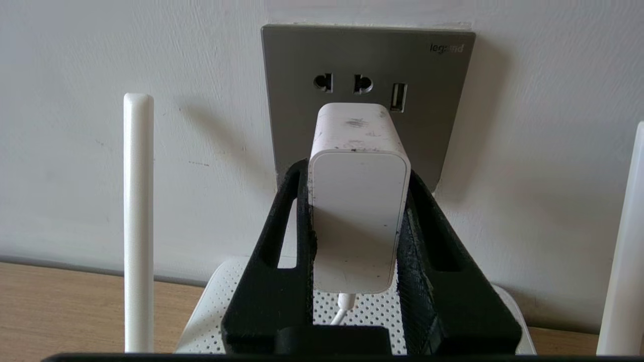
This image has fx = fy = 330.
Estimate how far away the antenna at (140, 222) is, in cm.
15.3
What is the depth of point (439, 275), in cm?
7.6
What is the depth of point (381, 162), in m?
0.092
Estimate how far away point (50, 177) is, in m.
0.208
